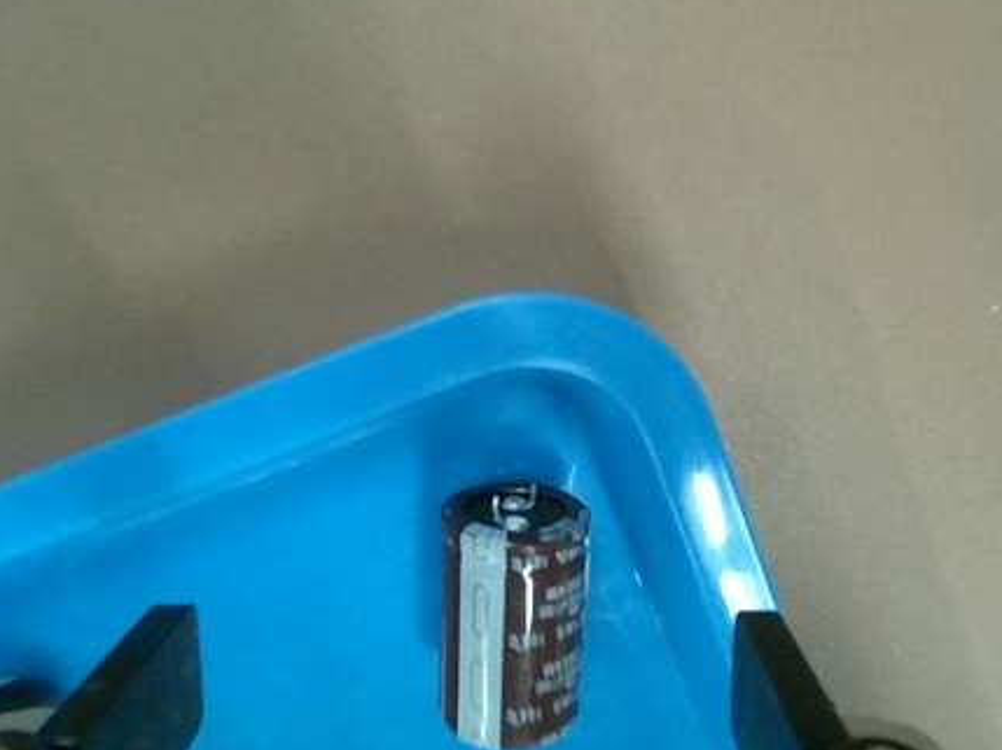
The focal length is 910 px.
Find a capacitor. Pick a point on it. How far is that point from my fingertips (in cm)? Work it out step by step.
Where the fingertips would meet: pixel (466, 658), depth ≈ 16.4 cm
Capacitor: pixel (512, 538), depth ≈ 17.5 cm
Forward = object depth - fingertip depth = 17.5 - 16.4 = 1.1 cm
Right of the fingertips ≈ 0.8 cm
Down from the fingertips ≈ -1.9 cm
Straight-line distance = √(forward² + right² + down²) = √(1.1² + 0.8² + (-1.9)²) = 2.3 cm
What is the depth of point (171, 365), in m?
0.189
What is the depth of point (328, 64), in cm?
17.9
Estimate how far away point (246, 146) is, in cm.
18.1
